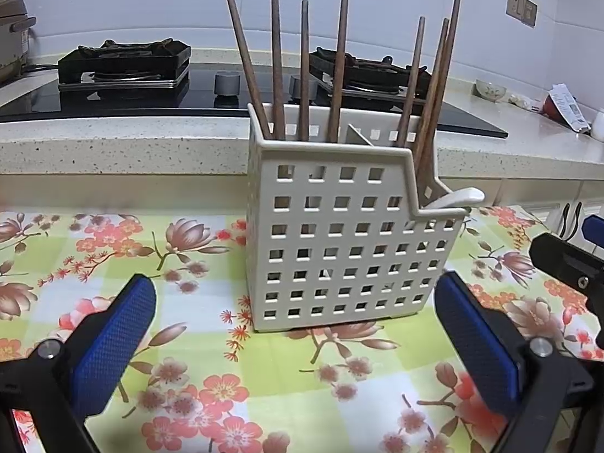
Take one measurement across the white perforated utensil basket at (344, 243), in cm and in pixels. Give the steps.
Real size ≈ 16.1 cm
Opposite edges: (361, 320), (364, 111)
Size in the image = sqrt((364 - 361)^2 + (320 - 111)^2) = 209 px
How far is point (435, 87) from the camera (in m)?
0.238
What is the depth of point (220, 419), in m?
0.164
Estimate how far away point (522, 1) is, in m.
0.912
